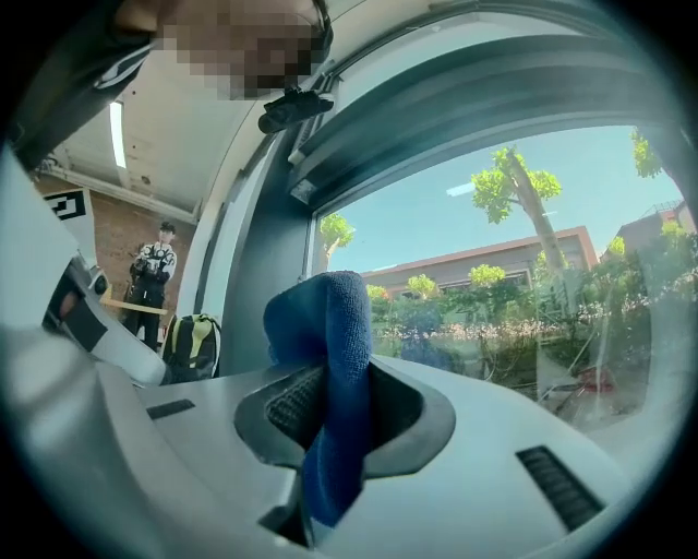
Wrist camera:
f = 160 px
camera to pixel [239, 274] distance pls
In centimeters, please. 20.6 cm or so.
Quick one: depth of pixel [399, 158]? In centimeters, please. Estimated at 20.9 cm.
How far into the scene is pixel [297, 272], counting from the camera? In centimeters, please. 28.5 cm.
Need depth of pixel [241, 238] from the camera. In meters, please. 0.231 m.
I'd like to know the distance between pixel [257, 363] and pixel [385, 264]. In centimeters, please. Roughly 23.4 cm in a straight line.
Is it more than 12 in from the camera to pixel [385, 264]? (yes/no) no
